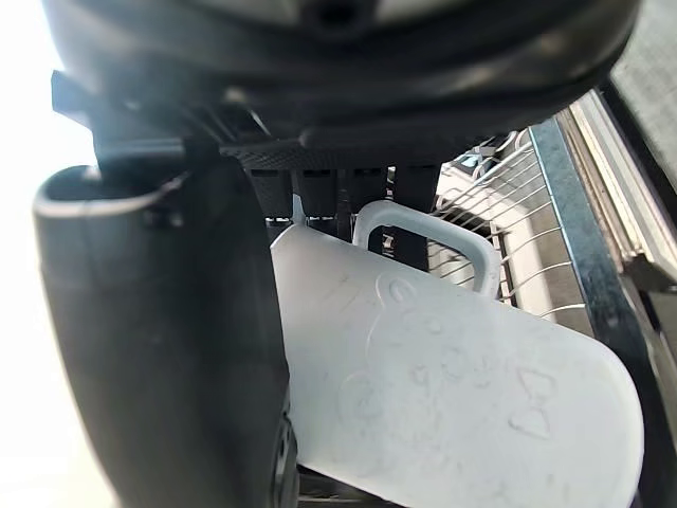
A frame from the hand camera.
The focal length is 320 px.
- Depth of the point at (x=238, y=217) from the viewer?
- 5.2 cm
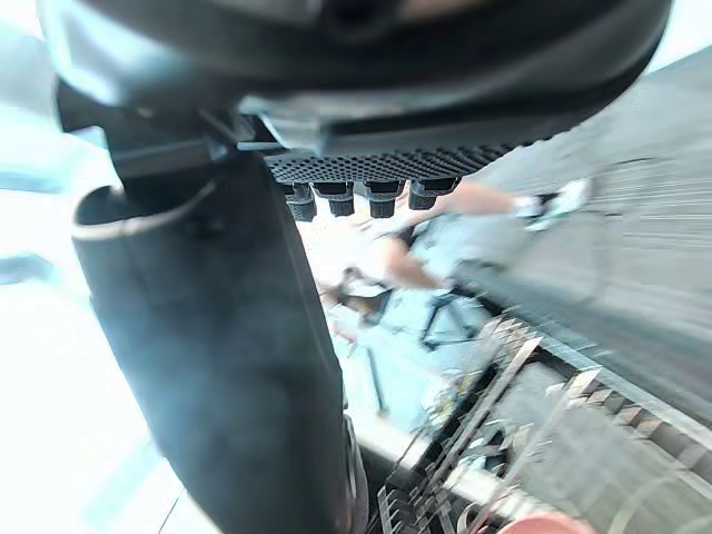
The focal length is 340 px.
- Depth of the point at (x=187, y=30) from the viewer?
- 4.0 cm
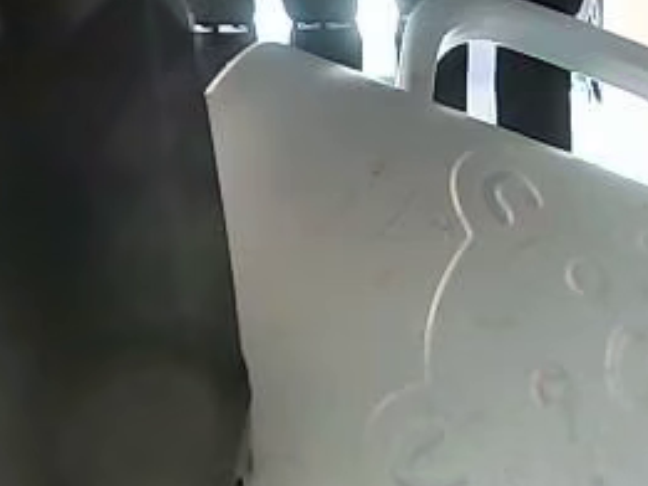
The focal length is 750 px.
- Depth of the point at (x=368, y=340) from the viewer?
- 7.4 cm
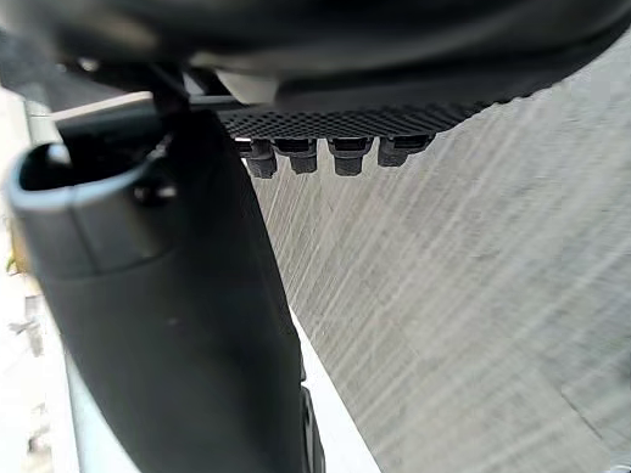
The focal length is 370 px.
- Depth of the point at (x=525, y=112) from the viewer?
- 61.6 cm
